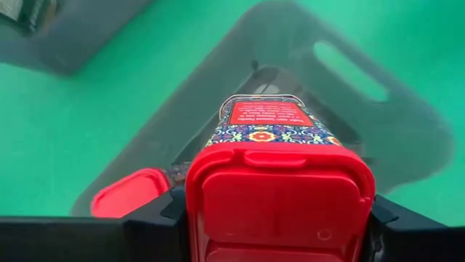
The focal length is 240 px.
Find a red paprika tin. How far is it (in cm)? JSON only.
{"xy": [280, 186], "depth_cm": 5.6}
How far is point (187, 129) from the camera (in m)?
0.22
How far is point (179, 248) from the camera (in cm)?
6.1
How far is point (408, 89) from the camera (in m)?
0.20
